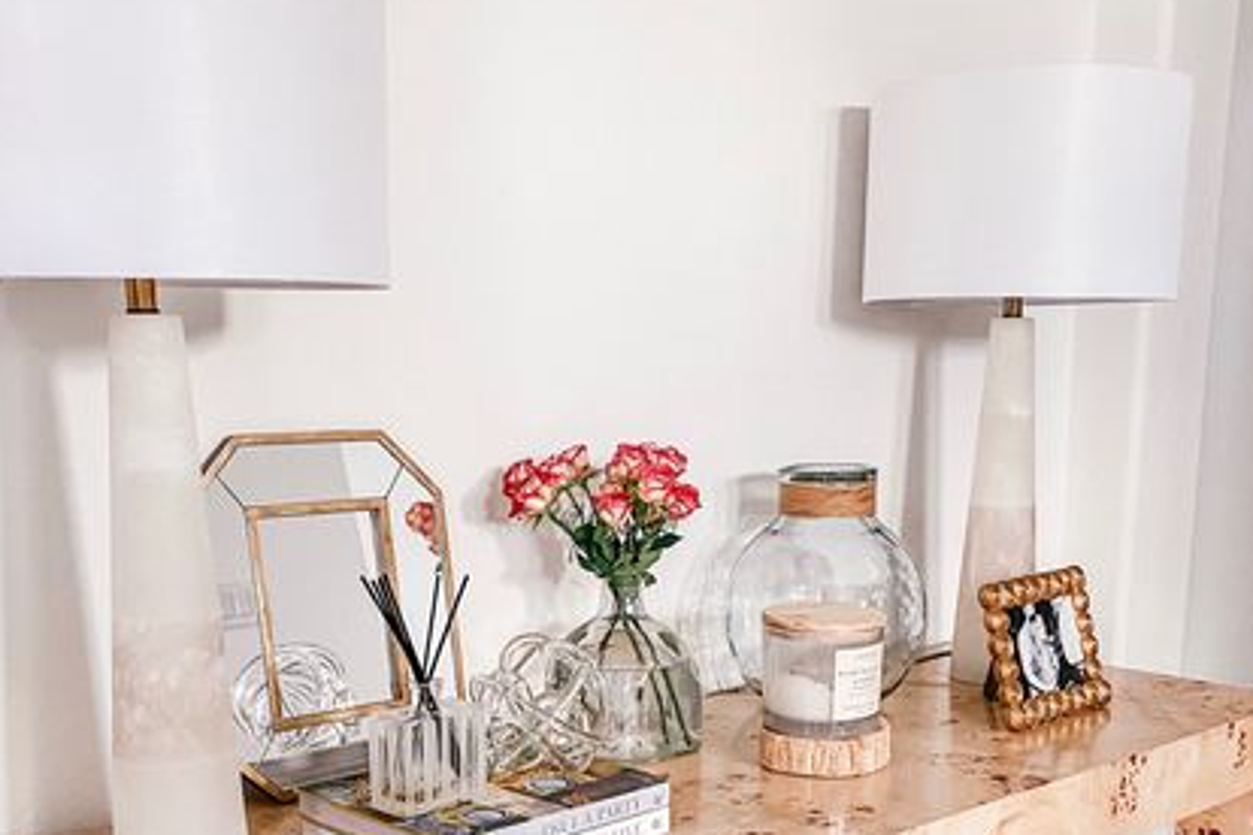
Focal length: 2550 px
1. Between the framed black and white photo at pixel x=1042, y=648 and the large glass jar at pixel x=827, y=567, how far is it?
0.26 m.
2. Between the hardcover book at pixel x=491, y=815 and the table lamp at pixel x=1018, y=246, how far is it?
0.94 m.
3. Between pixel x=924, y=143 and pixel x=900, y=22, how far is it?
0.29 m.
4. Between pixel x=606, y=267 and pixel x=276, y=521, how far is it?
0.52 m.
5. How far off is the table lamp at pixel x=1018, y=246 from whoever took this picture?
2.83 m.
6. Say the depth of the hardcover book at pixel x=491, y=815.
2.41 m.
